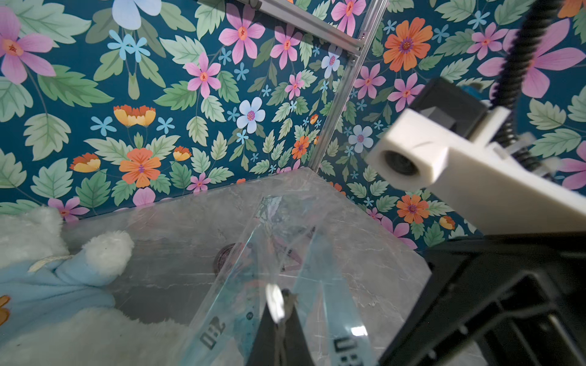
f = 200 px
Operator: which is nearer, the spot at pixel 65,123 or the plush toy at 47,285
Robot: plush toy at 47,285
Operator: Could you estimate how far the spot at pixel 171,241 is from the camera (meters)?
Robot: 0.390
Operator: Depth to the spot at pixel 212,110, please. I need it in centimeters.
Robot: 45.0
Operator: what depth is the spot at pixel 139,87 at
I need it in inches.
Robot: 13.6
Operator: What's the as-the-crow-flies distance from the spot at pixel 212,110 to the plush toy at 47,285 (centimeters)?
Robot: 35.8
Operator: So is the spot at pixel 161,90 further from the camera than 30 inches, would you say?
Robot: no
